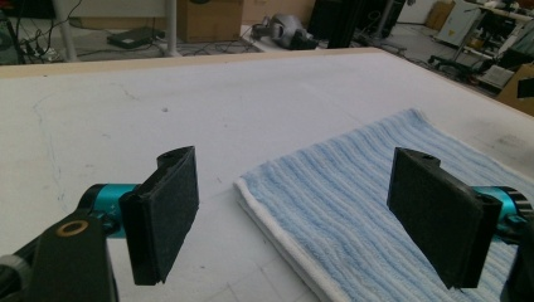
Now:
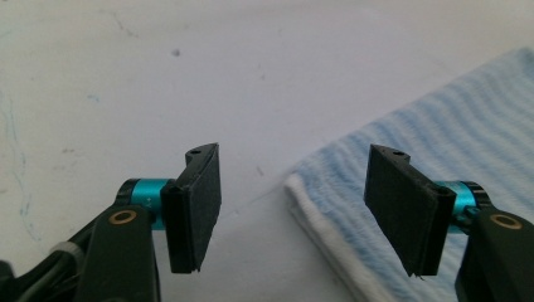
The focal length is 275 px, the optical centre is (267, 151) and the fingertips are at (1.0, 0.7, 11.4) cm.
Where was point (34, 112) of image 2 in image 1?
[66, 143]
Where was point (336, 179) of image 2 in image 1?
[269, 182]
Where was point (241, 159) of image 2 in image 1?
[206, 173]
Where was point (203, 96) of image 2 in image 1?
[183, 136]
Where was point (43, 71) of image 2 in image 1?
[72, 119]
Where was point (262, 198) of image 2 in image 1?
[220, 195]
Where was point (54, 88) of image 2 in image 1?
[80, 129]
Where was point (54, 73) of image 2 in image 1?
[79, 121]
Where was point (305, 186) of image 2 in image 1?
[247, 185]
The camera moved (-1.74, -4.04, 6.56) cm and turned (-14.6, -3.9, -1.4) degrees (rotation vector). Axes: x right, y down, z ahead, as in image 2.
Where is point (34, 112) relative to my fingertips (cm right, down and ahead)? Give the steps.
Match in image 1: (66, 143)
Lens distortion: small
With the camera's turn undone = (66, 143) rotated by (14.6, 3.9, 1.4) degrees = (87, 68)
Shift in x = 87 - 34 = 53 px
Pixels from centre = 87 - 267 = -180 px
Depth = (focal length * move right - pixels from centre * move ahead) / shift = (275 * (-1.74) - (-180) * 6.56) / 53 = (-478.5 - (-1180.8)) / 53 = 702.3 / 53 = 13.3 cm
Right of the camera = (x - centre x) * depth / focal length = (34 - 267) * 13.3 / 275 = -11.3 cm
Down from the camera = (y - centre y) * depth / focal length = (112 - 151) * 13.3 / 275 = -1.9 cm
From the fingertips = (right, down, depth) - fingertips = (-11.3, -1.9, 13.3) - (1.0, 0.7, 11.4) = (-12.3, -2.6, 1.9) cm
Would the fingertips close on that exact spot? no
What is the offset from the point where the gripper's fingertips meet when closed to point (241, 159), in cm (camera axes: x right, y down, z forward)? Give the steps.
Match in image 1: (206, 173)
Lens distortion: small
With the camera's turn undone = (206, 173) rotated by (14.6, 3.9, 1.4) degrees = (225, 101)
Shift in y = 101 - 159 = -58 px
Pixels from centre = 101 - 151 = -50 px
Depth = (focal length * move down - pixels from centre * move ahead) / shift = (275 * (-4.04) - (-50) * 6.56) / (-58) = (-1111 - (-328)) / (-58) = -783 / (-58) = 13.5 cm
Right of the camera = (x - centre x) * depth / focal length = (241 - 267) * 13.5 / 275 = -1.3 cm
Down from the camera = (y - centre y) * depth / focal length = (159 - 151) * 13.5 / 275 = 0.4 cm
From the fingertips = (right, down, depth) - fingertips = (-1.3, 0.4, 13.5) - (1.0, 0.7, 11.4) = (-2.3, -0.3, 2.1) cm
Would the fingertips close on that exact spot? no
